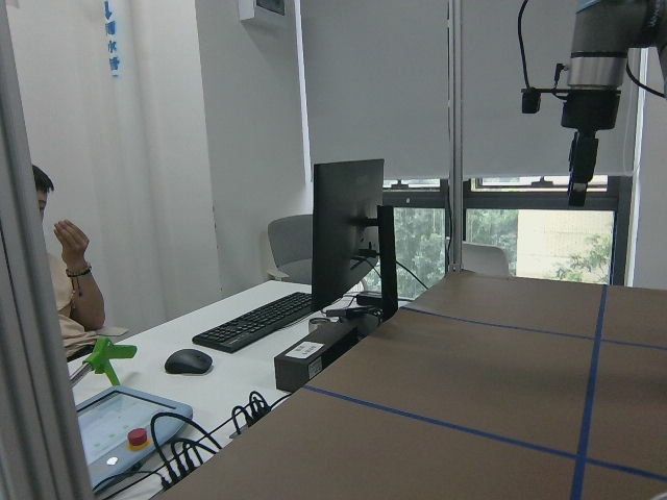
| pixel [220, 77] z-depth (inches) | 90.0 |
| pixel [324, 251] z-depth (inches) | 40.4 |
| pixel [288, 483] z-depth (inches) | 21.7 |
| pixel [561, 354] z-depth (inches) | 33.4 |
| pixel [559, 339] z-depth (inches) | 36.2 |
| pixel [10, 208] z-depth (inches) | 14.6 |
